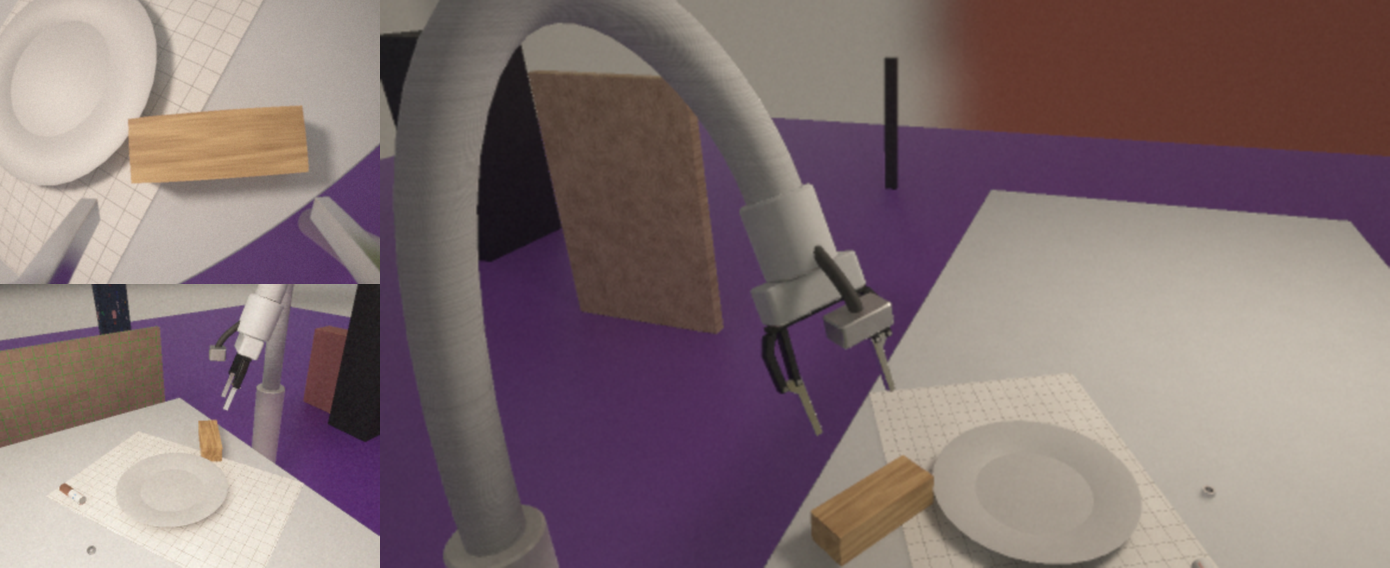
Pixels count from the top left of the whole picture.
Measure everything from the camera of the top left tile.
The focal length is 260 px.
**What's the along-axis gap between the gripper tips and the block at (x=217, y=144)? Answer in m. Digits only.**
0.087

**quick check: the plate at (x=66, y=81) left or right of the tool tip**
left

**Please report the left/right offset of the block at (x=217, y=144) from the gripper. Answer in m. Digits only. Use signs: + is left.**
-0.014

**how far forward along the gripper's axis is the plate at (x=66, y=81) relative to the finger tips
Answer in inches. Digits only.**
6.3

